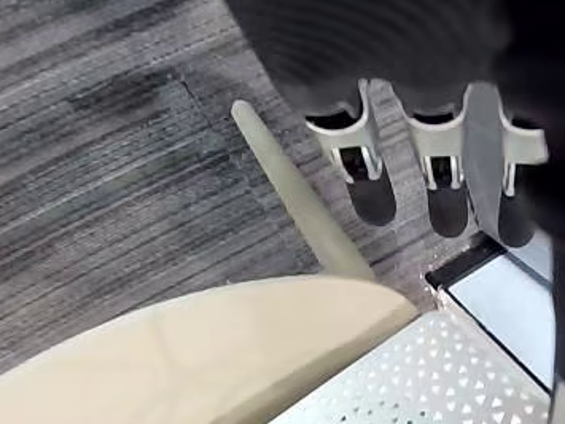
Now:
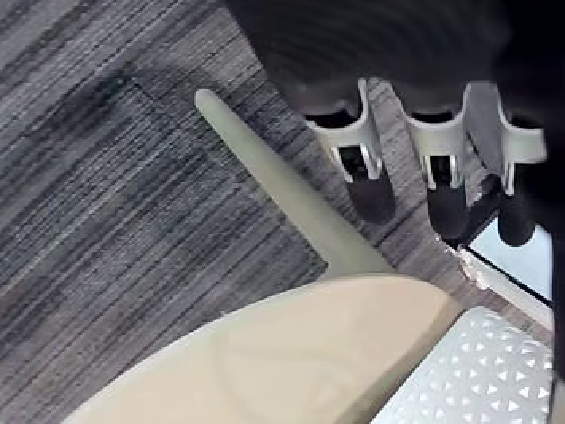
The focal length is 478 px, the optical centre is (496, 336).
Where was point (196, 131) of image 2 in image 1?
[225, 134]
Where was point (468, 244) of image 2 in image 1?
[448, 287]
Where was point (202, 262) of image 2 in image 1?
[196, 248]
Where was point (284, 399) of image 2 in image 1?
[259, 366]
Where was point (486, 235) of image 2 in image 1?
[466, 282]
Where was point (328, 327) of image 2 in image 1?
[313, 314]
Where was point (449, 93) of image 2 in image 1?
on the gripper
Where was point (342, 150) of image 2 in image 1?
on the gripper
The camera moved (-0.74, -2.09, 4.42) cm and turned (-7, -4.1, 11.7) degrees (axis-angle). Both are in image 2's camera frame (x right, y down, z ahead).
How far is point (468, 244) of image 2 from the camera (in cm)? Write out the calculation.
In image 1: (448, 287)
Lens distortion: small
Corrected for the turn = (448, 287) rotated by (7, 4.1, -11.7) degrees = (467, 235)
Disparity in y = 235 - 244 = -9 px, too small to triangulate
Depth ≈ 72.6 cm
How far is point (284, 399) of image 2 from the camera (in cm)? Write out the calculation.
In image 1: (259, 366)
Lens distortion: small
Corrected for the turn = (259, 366) rotated by (7, 4.1, -11.7) degrees = (306, 350)
Disparity in y = 350 - 399 = -49 px
Pixels from centre = 350 - 336 = 14 px
Depth = (focal length · move down - pixels from centre · move ahead) / disparity = (478 · (-2.09) - 14 · 4.42) / (-49) = (-999.02 - 61.88) / (-49) = -1060.9 / (-49) = 21.7 cm
